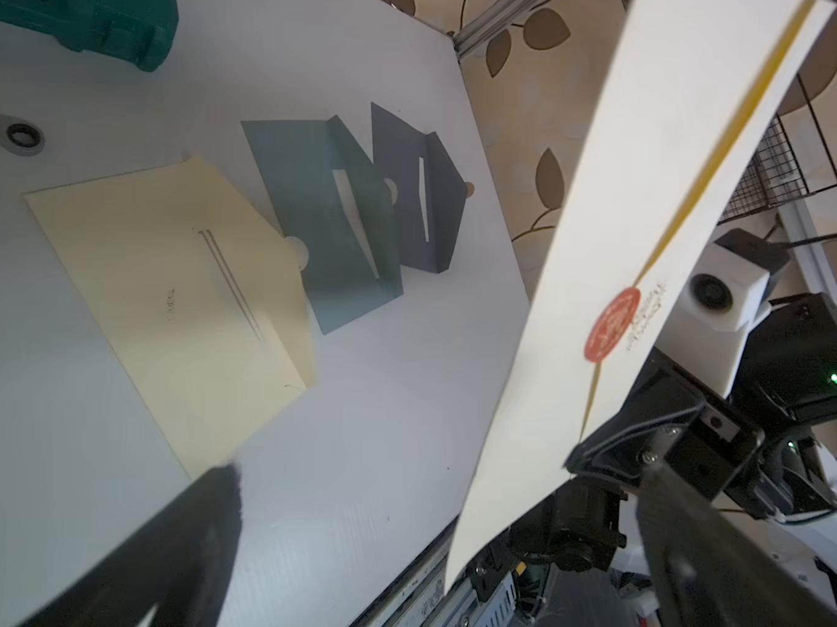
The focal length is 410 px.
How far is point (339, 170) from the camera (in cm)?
48.9
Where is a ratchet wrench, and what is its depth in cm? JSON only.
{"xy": [7, 129], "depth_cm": 27.2}
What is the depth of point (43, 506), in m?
0.243
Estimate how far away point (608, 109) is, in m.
0.081
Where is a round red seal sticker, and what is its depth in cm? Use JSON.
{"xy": [612, 322], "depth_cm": 14.8}
